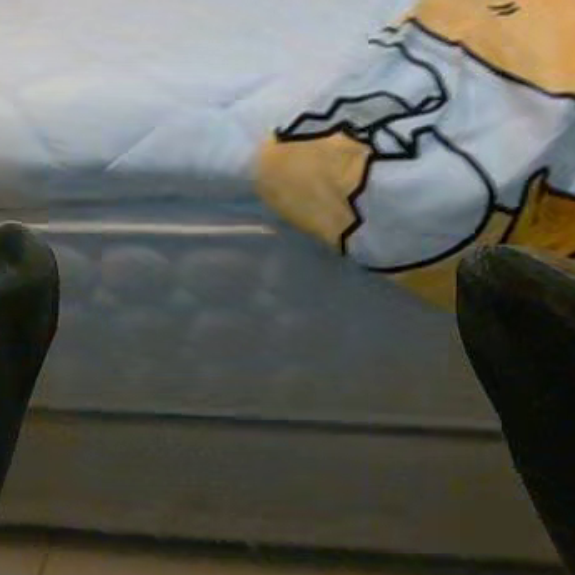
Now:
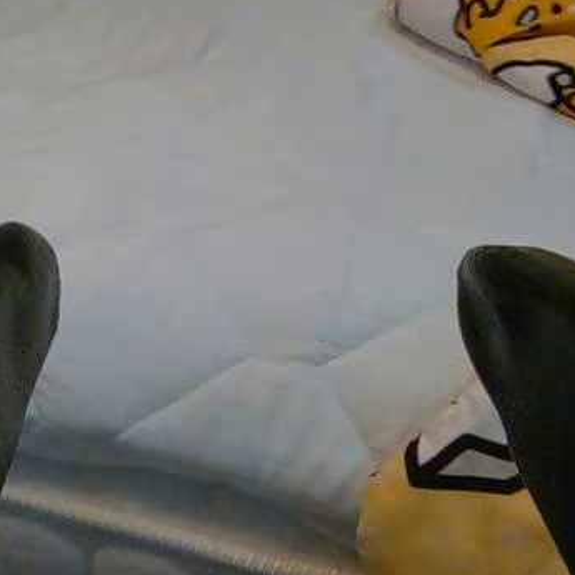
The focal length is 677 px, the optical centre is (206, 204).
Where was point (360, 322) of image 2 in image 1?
[246, 83]
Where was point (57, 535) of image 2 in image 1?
[76, 244]
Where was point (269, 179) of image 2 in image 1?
[181, 25]
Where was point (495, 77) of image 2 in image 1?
out of view
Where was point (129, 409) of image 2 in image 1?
[113, 149]
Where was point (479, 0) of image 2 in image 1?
out of view
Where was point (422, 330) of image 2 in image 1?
[281, 80]
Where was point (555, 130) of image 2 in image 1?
out of view
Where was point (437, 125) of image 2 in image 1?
out of view
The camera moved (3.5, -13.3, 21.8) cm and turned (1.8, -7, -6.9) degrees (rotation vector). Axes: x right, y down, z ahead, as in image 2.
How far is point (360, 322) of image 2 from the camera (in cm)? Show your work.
Match in image 1: (246, 83)
Lens distortion: small
Without the rotation = (246, 83) rotated by (-1.8, 7, 6.9) degrees = (343, 114)
Disparity in y = 114 - 322 = -208 px
Pixels from centre = 114 - 204 = -90 px
Depth = (focal length * move down - pixels from centre * move ahead) / disparity = (677 * (-13.3) - (-90) * 21.8) / (-208) = (-9004.1 - (-1962)) / (-208) = -7042.1 / (-208) = 33.9 cm
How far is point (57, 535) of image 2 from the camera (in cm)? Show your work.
Match in image 1: (76, 244)
Lens distortion: small
Without the rotation = (76, 244) rotated by (-1.8, 7, 6.9) degrees = (155, 254)
Disparity in y = 254 - 535 = -281 px
Pixels from centre = 254 - 204 = 50 px
Depth = (focal length * move down - pixels from centre * move ahead) / disparity = (677 * (-13.3) - 50 * 21.8) / (-281) = (-9004.1 - 1090) / (-281) = -10094.1 / (-281) = 35.9 cm
